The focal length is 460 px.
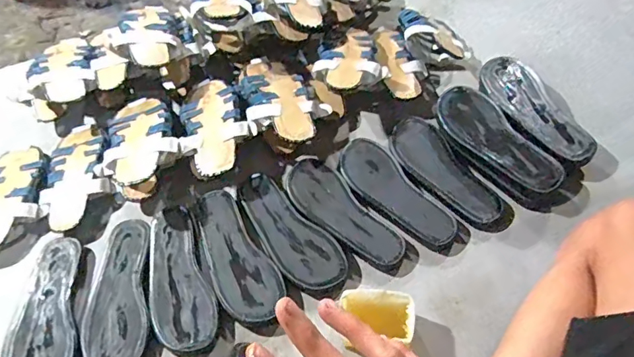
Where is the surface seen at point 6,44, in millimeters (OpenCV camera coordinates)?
(-708, -305, 1056)

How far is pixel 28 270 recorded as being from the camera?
70.4cm

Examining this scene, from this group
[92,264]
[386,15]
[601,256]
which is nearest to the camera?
[601,256]

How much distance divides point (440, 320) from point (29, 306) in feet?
1.922

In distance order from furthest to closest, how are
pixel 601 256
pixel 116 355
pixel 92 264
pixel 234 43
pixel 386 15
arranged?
pixel 386 15
pixel 234 43
pixel 92 264
pixel 116 355
pixel 601 256

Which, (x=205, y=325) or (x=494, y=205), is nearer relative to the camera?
(x=205, y=325)

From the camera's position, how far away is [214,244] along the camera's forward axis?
71.2cm

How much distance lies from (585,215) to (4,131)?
1.022 meters

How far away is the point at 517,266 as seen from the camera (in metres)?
0.682

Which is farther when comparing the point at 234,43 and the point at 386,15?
the point at 386,15

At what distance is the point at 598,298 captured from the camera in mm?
508

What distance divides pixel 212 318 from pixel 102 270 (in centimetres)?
19.4

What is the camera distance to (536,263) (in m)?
0.686

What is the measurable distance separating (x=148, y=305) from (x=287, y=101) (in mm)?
394

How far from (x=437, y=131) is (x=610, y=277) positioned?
0.355m

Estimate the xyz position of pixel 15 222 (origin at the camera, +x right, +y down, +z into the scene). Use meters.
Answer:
(-0.491, 0.072, 0.755)

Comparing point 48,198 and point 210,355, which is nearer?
point 210,355

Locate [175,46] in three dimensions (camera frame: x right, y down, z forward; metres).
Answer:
(-0.263, -0.244, 0.859)

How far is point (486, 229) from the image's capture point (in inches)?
28.03

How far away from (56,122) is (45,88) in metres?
0.083

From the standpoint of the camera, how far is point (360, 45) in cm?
85.3

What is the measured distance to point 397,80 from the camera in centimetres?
82.7

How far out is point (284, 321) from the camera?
0.267m
